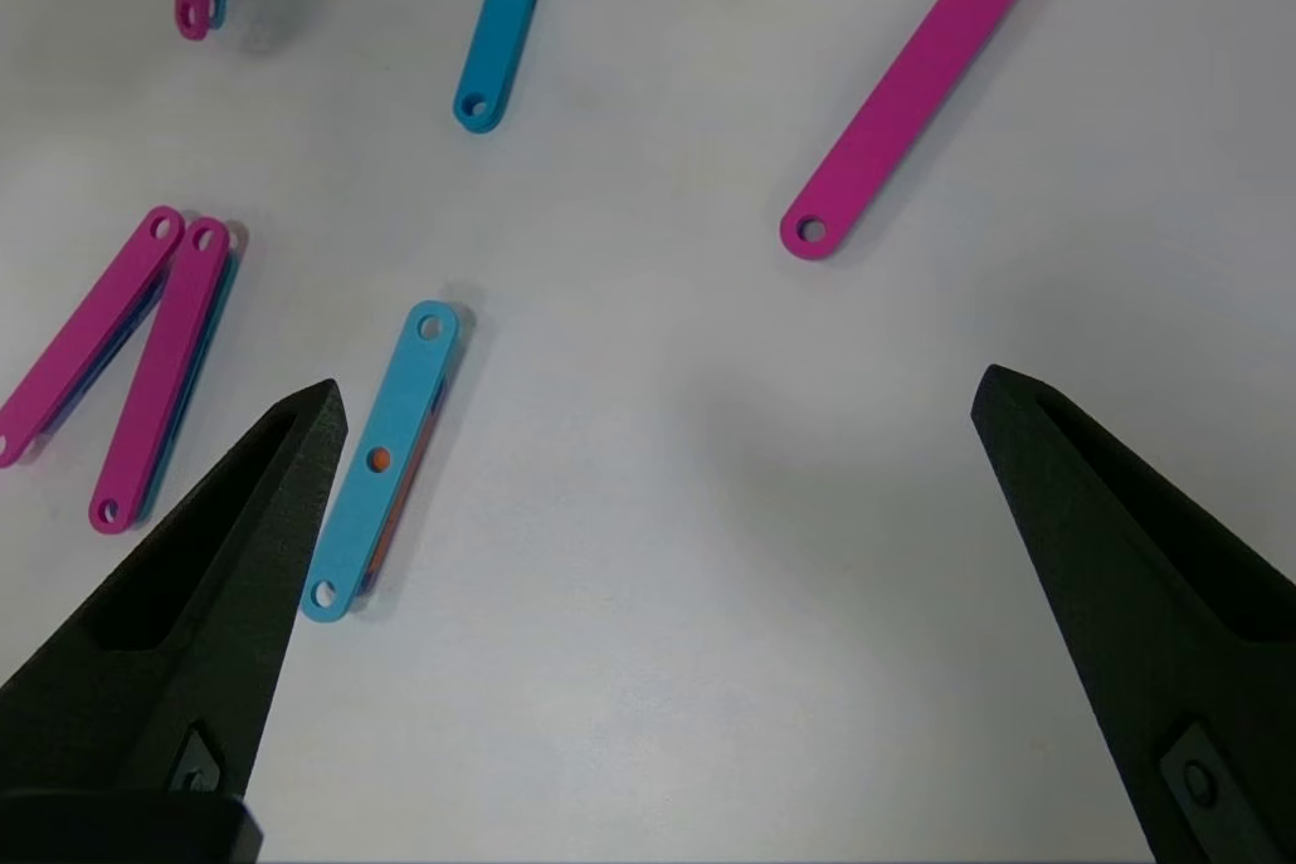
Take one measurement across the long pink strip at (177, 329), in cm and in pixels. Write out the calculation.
Real size ≈ 12.8 cm
Edge pixels: (107, 532), (215, 220)
Apparent size = √((215 − 107)² + (532 − 220)²) = 330 px
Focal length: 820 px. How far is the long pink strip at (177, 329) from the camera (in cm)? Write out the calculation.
Depth = focal length × real size / apparent size = 820 × 12.8 / 330 = 31.8 cm
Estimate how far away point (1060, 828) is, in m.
0.229
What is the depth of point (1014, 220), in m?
0.260
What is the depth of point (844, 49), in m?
0.282
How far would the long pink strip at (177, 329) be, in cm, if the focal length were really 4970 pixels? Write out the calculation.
Depth = focal length × real size / apparent size = 4970 × 12.8 / 330 = 192.8 cm
